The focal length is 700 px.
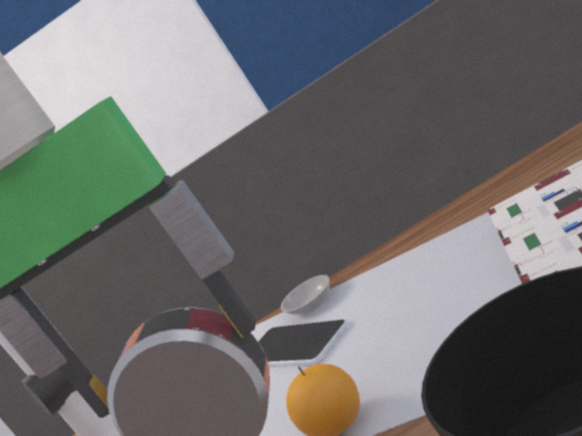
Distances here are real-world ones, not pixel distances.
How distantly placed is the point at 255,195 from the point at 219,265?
0.890 meters

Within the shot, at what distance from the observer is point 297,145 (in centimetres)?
122.0

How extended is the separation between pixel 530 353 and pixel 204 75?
1.838 m

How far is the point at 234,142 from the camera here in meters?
1.213

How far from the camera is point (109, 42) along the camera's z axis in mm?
2190

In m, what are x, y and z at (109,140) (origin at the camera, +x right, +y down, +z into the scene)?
(-0.085, -0.036, 0.327)

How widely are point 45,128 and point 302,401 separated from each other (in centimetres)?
39.9

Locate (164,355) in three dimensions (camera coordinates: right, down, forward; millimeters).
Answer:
(-65, 70, 356)

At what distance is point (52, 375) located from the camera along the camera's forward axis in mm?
745

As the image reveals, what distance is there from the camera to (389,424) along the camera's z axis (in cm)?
64.0

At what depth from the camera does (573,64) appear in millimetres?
1207

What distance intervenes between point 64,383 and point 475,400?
0.441 metres

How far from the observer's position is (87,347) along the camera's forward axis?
4.268 feet

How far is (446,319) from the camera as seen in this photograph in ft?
2.434

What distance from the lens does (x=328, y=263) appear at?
50.42 inches

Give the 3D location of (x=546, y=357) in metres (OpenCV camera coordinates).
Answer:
(0.194, 0.106, 0.543)

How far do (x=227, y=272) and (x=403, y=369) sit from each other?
2.018ft

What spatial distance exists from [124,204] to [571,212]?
21.09 inches
